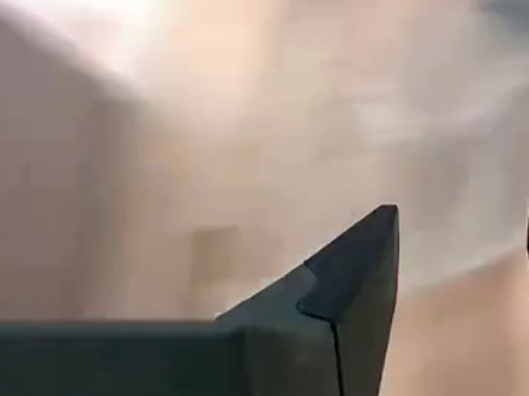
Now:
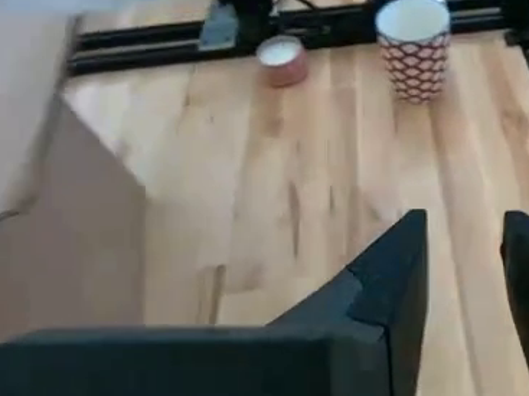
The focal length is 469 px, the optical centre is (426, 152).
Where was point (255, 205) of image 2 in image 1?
[325, 134]
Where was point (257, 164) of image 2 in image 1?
[331, 61]
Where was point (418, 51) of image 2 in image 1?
out of view
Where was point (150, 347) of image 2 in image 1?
on the gripper
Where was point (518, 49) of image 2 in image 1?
out of view
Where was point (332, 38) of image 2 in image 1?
out of view
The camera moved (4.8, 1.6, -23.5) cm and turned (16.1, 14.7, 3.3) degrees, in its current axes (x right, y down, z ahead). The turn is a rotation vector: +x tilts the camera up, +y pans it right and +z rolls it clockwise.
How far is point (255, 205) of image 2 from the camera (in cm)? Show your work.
Same point in image 1: (325, 134)
Lens distortion: small
Corrected for the turn = (325, 134) rotated by (-16.1, -14.7, -3.3) degrees = (185, 284)
Disparity in y = 284 − 205 = 79 px
Pixels from centre = 284 − 152 = 132 px
Depth = (focal length × move down − pixels from centre × move ahead) ÷ disparity = (469 × 1.6 − 132 × (-23.5)) ÷ 79 = (750.4 − (-3102)) ÷ 79 = 3852.4 ÷ 79 = 48.8 cm
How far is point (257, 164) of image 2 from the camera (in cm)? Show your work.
Same point in image 1: (331, 61)
Lens distortion: small
Corrected for the turn = (331, 61) rotated by (-16.1, -14.7, -3.3) degrees = (196, 202)
Disparity in x = 196 − 257 = -61 px
Pixels from centre = 196 − 426 = -230 px
Depth = (focal length × move right − pixels from centre × move ahead) ÷ disparity = (469 × 4.8 − (-230) × (-23.5)) ÷ (-61) = (2251.2 − 5405) ÷ (-61) = -3153.8 ÷ (-61) = 51.7 cm
